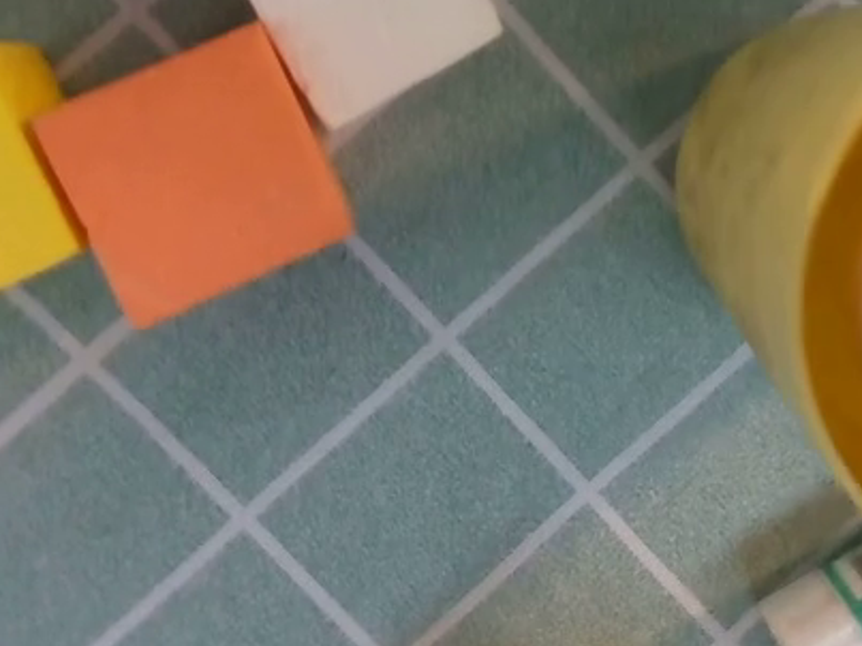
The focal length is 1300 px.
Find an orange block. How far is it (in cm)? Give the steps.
Pixel: (193, 174)
Edges: (83, 226), (307, 124)
Apparent span = √((307 - 83)² + (226 - 124)²) = 246 px
Real span ≈ 3.5 cm
Distance = focal length · real span / apparent span = 1300 · 3.5 / 246 = 18.5 cm
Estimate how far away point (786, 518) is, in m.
0.244
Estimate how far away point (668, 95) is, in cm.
23.7
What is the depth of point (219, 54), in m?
0.190
